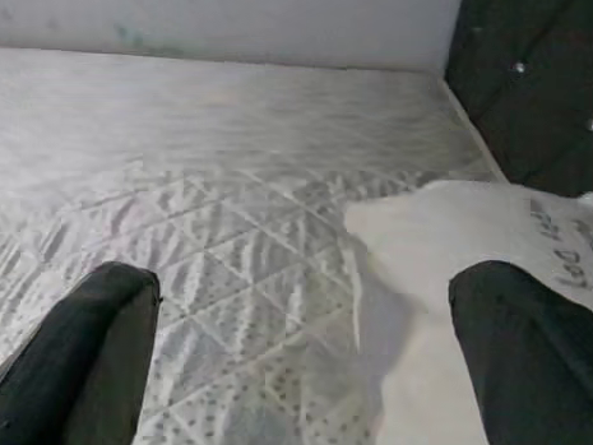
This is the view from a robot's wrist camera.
Q: Please tell me the depth of the spot at pixel (x=37, y=102) as seen from the camera.
[1] 1043 mm
[2] 374 mm
[3] 625 mm
A: 1
Q: Looking at this photo, is the spot at pixel (x=446, y=83) farther from the camera than the pillow at pixel (x=469, y=251)?
[1] Yes
[2] No
A: 1
Q: Measure how much further back the spot at pixel (x=424, y=148) is relative to the spot at pixel (x=239, y=399).
[1] 246 mm
[2] 480 mm
A: 2
Q: Of the two, the spot at pixel (x=194, y=416) and the spot at pixel (x=282, y=335), which is closest to the camera?
[1] the spot at pixel (x=194, y=416)
[2] the spot at pixel (x=282, y=335)
A: 1
